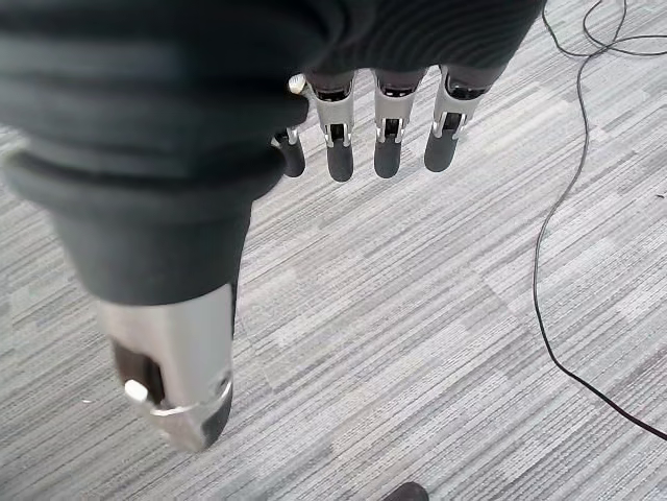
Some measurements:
Please tell me the depth of the spot at column 344, row 394 as seen from the camera.
53.5 cm
Camera distance of the spot at column 26, row 214?
74.4 cm
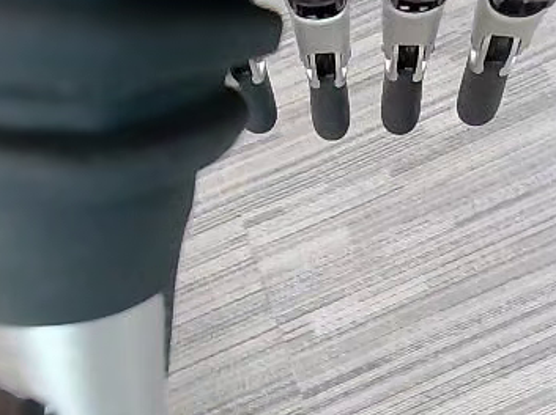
Please tell me the depth of the spot at column 140, row 227 as seen from the camera.
6.6 cm
Camera distance of the spot at column 185, row 167?
6.6 cm
